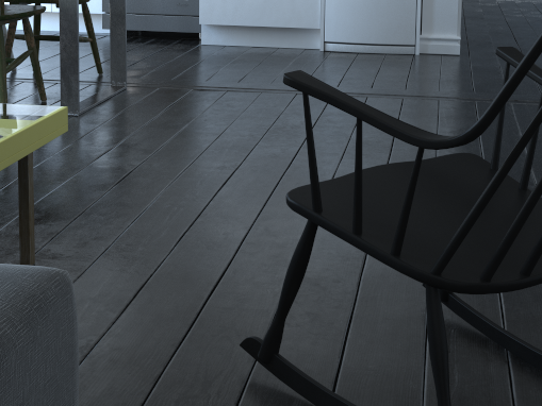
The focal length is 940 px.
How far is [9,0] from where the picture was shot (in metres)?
4.58

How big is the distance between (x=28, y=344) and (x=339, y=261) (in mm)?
1491

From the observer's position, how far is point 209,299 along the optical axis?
7.66ft

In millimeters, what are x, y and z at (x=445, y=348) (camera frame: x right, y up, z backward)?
(293, -239, -1622)

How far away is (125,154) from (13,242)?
904mm

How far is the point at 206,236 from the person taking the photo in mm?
2733

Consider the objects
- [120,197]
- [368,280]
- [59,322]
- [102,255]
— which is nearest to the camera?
[59,322]

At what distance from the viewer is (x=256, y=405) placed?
188cm

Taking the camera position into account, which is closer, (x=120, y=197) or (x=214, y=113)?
(x=120, y=197)

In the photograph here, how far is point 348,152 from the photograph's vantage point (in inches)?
141

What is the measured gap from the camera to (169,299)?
234cm

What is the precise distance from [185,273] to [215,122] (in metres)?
1.63

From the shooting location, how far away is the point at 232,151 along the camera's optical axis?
359 centimetres

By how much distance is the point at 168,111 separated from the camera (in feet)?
13.9

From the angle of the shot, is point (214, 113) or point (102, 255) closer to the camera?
point (102, 255)

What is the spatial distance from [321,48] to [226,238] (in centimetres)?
334

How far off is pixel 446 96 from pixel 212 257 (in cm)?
230

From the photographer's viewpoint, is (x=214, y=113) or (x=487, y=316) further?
(x=214, y=113)

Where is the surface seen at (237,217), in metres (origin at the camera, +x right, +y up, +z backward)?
(-0.10, -0.04, -2.88)

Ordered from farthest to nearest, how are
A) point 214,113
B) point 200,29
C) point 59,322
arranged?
point 200,29
point 214,113
point 59,322

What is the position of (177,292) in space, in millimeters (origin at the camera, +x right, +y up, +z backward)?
(-221, -208, -2372)

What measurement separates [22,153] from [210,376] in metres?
0.70

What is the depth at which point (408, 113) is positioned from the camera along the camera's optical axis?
421 cm
